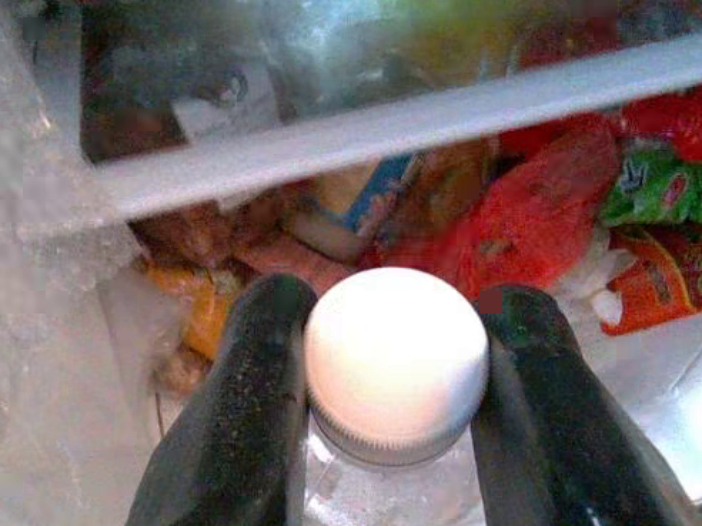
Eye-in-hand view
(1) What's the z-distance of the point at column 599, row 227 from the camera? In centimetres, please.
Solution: 43.2 centimetres.
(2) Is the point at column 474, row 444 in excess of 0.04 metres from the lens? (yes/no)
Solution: Yes.
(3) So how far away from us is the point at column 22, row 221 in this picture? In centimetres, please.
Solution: 21.0 centimetres.
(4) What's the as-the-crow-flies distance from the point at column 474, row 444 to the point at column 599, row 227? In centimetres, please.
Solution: 38.0 centimetres.
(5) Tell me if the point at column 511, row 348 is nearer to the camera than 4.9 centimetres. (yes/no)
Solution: No.
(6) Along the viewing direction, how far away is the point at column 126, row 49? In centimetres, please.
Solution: 39.7 centimetres.
